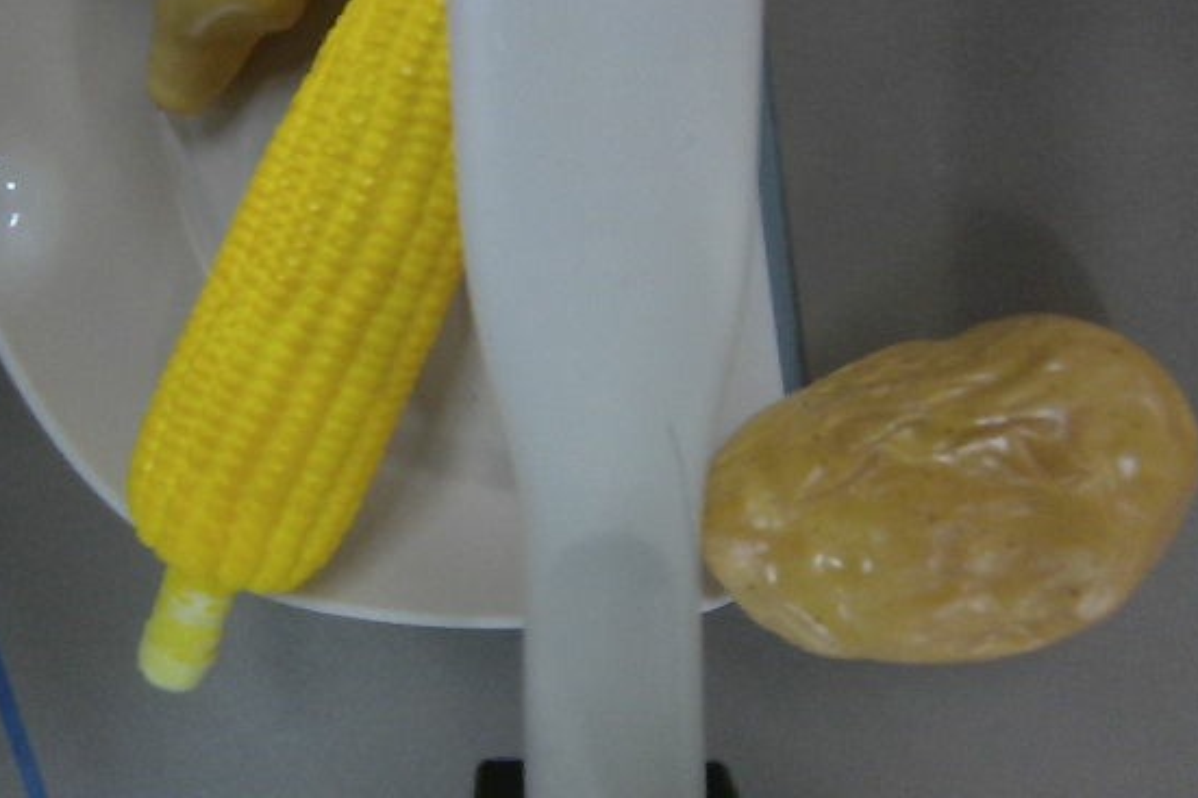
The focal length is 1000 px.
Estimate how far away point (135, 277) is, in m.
0.263
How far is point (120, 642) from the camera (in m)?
0.334
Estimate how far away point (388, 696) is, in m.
0.299
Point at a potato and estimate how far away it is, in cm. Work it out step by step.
Location: (962, 499)
Endpoints: (915, 342), (990, 658)
Size in pixels = √((990 - 915)² + (658 - 342)²) = 325 px
Actual size ≈ 6.0 cm
Depth = focal length · actual size / size in pixels = 1000 · 6.0 / 325 = 18.5 cm
